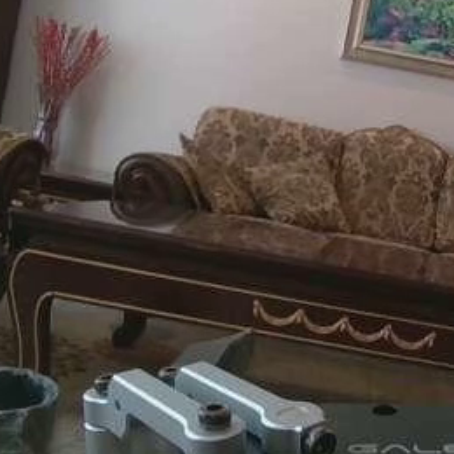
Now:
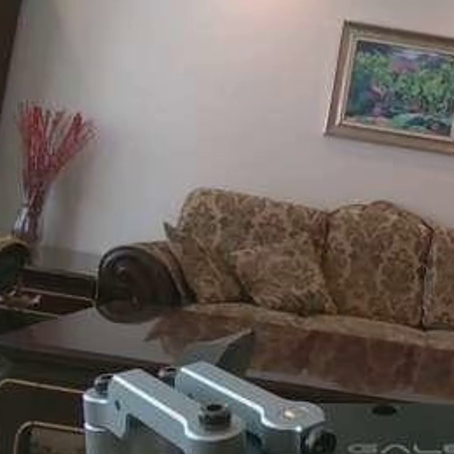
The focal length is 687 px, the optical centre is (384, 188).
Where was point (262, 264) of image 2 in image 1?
[277, 181]
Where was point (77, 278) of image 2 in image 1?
[94, 185]
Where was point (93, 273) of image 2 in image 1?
[109, 180]
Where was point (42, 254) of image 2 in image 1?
[58, 167]
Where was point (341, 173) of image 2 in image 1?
[357, 97]
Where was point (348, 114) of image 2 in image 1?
[365, 38]
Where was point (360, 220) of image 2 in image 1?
[375, 143]
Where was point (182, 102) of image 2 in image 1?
[198, 20]
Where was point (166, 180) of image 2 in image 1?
[181, 99]
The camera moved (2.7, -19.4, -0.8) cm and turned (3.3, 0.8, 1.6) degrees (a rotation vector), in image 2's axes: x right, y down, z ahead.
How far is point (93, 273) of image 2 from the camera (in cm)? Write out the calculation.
In image 1: (109, 180)
Lens distortion: small
With the camera's turn undone = (109, 180) rotated by (-3.3, -0.8, -1.6) degrees = (98, 228)
Shift in y = 228 - 273 = -45 px
Pixels from centre = 228 - 188 = 40 px
Depth = (focal length × move down - pixels from centre × move ahead) / shift = (687 × (-19.4) - 40 × (-0.8)) / (-45) = (-13327.8 - (-32)) / (-45) = -13295.8 / (-45) = 295.5 cm
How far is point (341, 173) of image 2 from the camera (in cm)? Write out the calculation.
In image 1: (357, 97)
Lens distortion: small
With the camera's turn undone = (357, 97) rotated by (-3.3, -0.8, -1.6) degrees = (346, 138)
Shift in y = 138 - 173 = -35 px
Pixels from centre = 138 - 188 = -50 px
Depth = (focal length × move down - pixels from centre × move ahead) / shift = (687 × (-19.4) - (-50) × (-0.8)) / (-35) = (-13327.8 - 40) / (-35) = -13367.8 / (-35) = 381.9 cm
